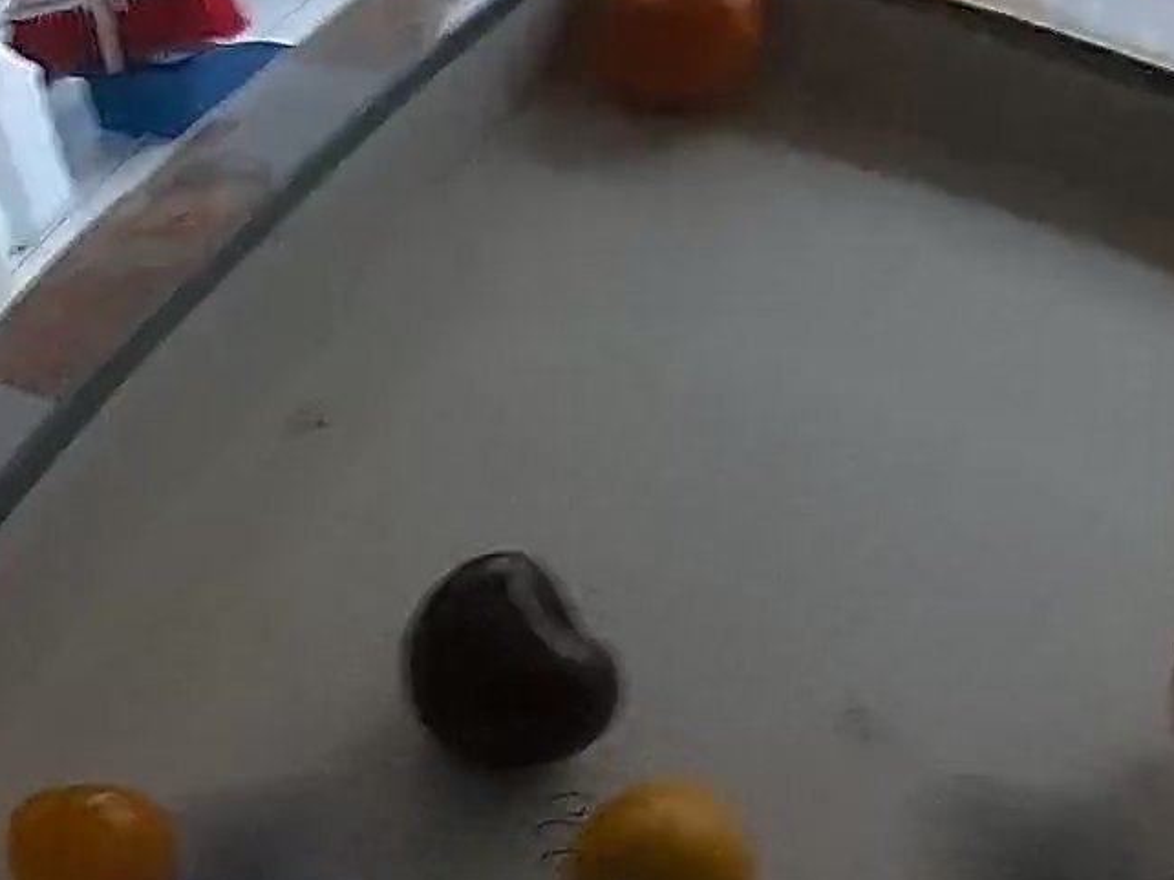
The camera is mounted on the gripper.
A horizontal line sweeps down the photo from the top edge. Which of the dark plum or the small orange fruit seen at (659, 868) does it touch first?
the dark plum
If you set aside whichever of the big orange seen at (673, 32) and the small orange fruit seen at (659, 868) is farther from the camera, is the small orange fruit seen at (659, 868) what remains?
yes
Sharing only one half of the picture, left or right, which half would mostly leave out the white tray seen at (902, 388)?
left
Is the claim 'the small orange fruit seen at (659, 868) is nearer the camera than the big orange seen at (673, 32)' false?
no
